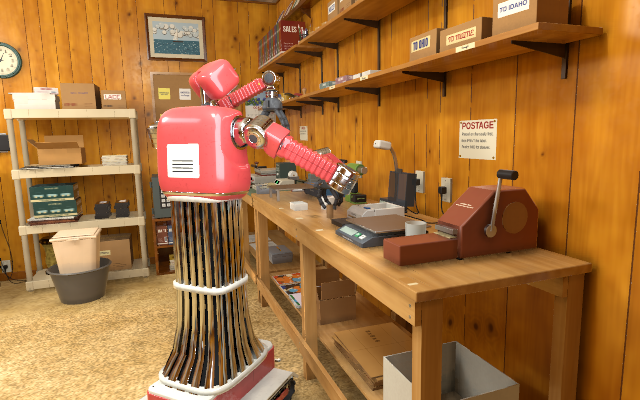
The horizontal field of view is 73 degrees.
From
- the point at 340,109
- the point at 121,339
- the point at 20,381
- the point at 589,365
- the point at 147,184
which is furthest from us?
the point at 147,184

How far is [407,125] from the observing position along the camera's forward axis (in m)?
2.13

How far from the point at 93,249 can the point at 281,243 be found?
1496 millimetres

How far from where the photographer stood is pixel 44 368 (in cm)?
226.4

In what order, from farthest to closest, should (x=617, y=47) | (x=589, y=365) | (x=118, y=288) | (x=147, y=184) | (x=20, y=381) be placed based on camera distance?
(x=147, y=184), (x=118, y=288), (x=20, y=381), (x=589, y=365), (x=617, y=47)

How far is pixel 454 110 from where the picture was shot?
178.6 centimetres

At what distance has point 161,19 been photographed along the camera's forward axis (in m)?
3.85

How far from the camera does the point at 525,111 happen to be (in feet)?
4.73

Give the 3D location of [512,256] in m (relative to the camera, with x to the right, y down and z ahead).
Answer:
(0.589, 0.173, 1.318)

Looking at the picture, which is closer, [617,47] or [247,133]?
[617,47]

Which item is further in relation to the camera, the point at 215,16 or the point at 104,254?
the point at 215,16

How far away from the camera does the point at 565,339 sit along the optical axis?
4.150ft

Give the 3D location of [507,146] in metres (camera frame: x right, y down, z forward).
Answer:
(0.664, -0.190, 1.527)

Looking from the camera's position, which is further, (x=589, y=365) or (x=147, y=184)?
(x=147, y=184)

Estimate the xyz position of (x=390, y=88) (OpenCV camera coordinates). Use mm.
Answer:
(370, -585, 2262)

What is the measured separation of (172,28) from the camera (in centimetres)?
389.4

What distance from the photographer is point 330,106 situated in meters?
3.07

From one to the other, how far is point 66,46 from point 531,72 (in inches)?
146.34

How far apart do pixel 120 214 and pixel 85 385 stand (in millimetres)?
1796

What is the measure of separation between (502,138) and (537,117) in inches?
6.48

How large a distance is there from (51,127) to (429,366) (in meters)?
3.79

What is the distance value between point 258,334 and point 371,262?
1.54m

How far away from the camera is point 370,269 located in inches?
49.89
